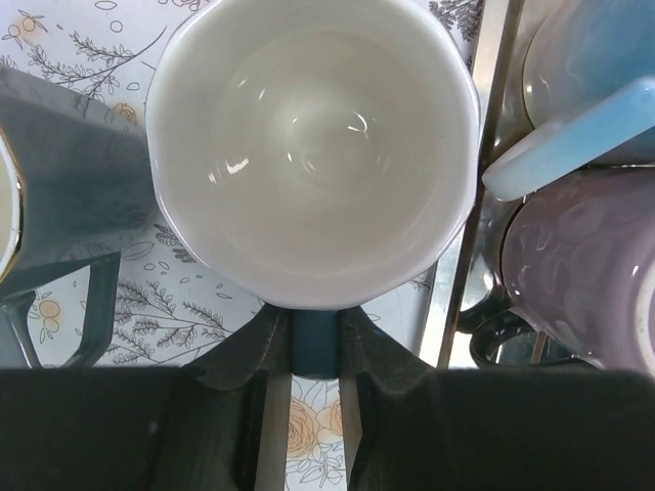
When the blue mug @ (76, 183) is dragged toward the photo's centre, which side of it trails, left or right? left
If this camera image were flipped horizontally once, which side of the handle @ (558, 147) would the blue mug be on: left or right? right
